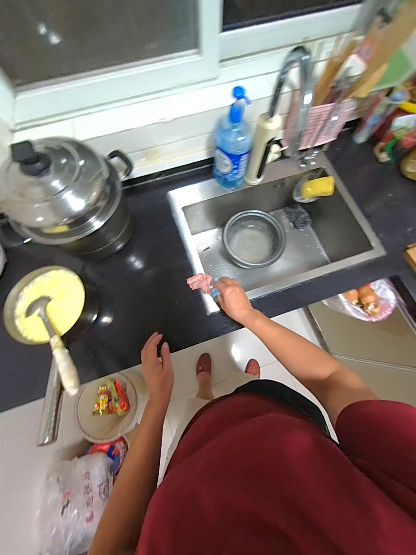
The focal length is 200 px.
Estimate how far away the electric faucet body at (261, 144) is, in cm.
59.9
